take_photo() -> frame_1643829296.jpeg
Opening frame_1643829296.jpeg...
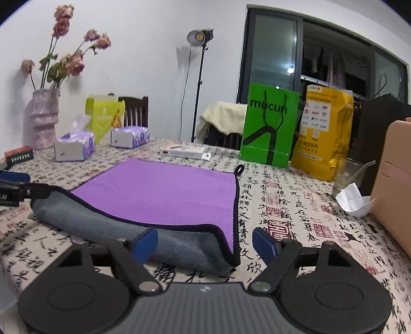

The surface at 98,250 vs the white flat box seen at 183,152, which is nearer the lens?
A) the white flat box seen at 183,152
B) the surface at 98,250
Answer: B) the surface at 98,250
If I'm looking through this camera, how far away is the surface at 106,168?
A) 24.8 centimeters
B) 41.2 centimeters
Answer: B) 41.2 centimeters
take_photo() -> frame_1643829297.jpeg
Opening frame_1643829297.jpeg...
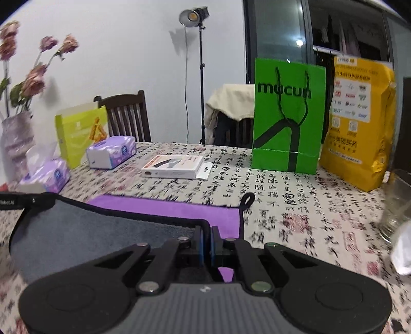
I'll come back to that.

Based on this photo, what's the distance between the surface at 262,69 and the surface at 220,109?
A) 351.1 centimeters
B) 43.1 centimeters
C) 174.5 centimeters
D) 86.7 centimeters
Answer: D) 86.7 centimeters
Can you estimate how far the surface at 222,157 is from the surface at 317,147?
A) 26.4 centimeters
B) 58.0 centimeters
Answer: A) 26.4 centimeters
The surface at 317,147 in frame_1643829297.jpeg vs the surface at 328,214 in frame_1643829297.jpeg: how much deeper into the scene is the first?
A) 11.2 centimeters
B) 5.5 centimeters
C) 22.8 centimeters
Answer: A) 11.2 centimeters
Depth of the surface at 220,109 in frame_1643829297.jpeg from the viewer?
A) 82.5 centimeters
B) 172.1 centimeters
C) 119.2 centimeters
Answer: C) 119.2 centimeters
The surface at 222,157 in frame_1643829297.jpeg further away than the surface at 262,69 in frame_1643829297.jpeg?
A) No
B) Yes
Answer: B) Yes
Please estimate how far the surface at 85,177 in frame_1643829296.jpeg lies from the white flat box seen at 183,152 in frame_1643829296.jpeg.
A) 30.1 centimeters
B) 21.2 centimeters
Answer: A) 30.1 centimeters
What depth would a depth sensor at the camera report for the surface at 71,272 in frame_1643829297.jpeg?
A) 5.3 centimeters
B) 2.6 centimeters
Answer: A) 5.3 centimeters
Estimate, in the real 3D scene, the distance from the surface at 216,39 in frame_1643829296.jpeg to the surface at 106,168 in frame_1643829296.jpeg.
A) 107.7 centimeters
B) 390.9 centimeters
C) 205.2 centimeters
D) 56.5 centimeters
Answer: C) 205.2 centimeters
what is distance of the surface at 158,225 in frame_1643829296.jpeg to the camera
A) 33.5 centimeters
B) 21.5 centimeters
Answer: B) 21.5 centimeters
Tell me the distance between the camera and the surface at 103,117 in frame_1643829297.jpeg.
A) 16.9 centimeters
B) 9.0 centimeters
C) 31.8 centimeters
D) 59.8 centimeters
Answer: D) 59.8 centimeters
